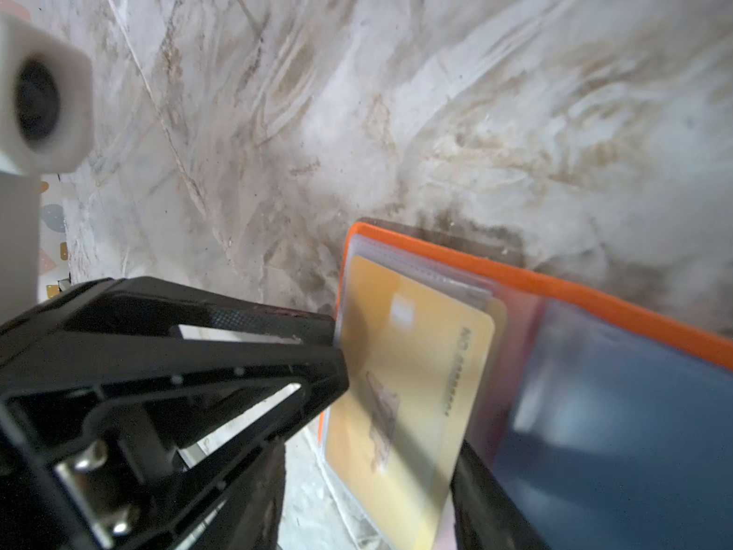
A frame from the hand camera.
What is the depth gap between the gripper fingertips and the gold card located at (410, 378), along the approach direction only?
Roughly 10 millimetres.
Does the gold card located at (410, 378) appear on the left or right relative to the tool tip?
Right.
